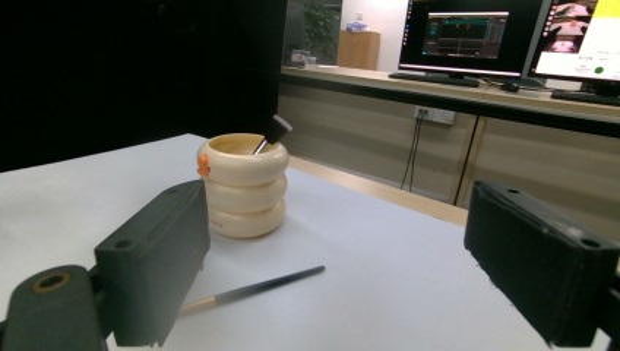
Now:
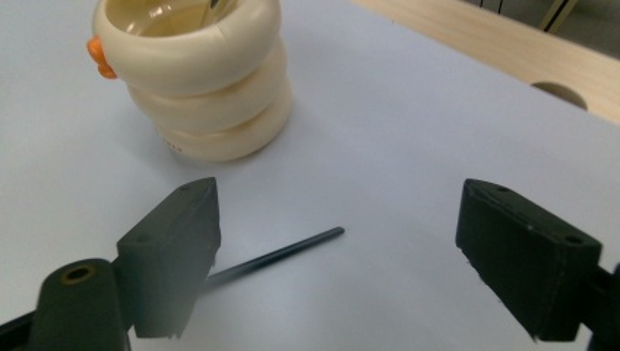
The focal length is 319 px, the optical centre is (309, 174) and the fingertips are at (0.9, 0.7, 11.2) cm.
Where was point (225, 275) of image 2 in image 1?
[229, 295]
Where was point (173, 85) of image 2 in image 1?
[230, 178]
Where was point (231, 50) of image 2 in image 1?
[264, 166]
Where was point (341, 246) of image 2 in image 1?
[322, 276]
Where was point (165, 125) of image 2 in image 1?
[217, 206]
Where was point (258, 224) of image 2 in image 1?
[264, 268]
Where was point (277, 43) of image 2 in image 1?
[283, 176]
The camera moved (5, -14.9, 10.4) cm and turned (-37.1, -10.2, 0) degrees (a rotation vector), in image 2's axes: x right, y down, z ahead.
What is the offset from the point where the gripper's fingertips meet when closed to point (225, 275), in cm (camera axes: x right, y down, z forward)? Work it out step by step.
Match in image 1: (229, 295)
Lens distortion: small
With the camera's turn undone = (229, 295) rotated by (37.1, 10.2, 0) degrees = (291, 80)
Disparity in y = 80 − 275 = -195 px
Pixels from centre = 80 − 174 = -94 px
Depth = (focal length × move down − pixels from centre × move ahead) / disparity = (319 × (-14.9) − (-94) × 10.4) / (-195) = (-4753.1 − (-977.6)) / (-195) = -3775.5 / (-195) = 19.4 cm
Right of the camera = (x − centre x) × depth / focal length = (225 − 309) × 19.4 / 319 = -5.1 cm
Down from the camera = (y − centre y) × depth / focal length = (275 − 174) × 19.4 / 319 = 6.1 cm
From the fingertips = (right, down, depth) − fingertips = (-5.1, 6.1, 19.4) − (0.9, 0.7, 11.2) = (-6.0, 5.4, 8.2) cm
Is that point where the fingertips would close? no
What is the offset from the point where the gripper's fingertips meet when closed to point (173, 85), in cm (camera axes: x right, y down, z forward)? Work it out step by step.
Match in image 1: (230, 178)
Lens distortion: small
With the camera's turn undone = (230, 178) rotated by (37.1, 10.2, 0) degrees = (279, -58)
Disparity in y = -58 − 85 = -143 px
Pixels from centre = -58 − 174 = -232 px
Depth = (focal length × move down − pixels from centre × move ahead) / disparity = (319 × (-14.9) − (-232) × 10.4) / (-143) = (-4753.1 − (-2412.8)) / (-143) = -2340.3 / (-143) = 16.4 cm
Right of the camera = (x − centre x) × depth / focal length = (173 − 309) × 16.4 / 319 = -7.0 cm
Down from the camera = (y − centre y) × depth / focal length = (85 − 174) × 16.4 / 319 = -4.6 cm
From the fingertips = (right, down, depth) − fingertips = (-7.0, -4.6, 16.4) − (0.9, 0.7, 11.2) = (-7.9, -5.3, 5.2) cm
Is that point where the fingertips would close? no
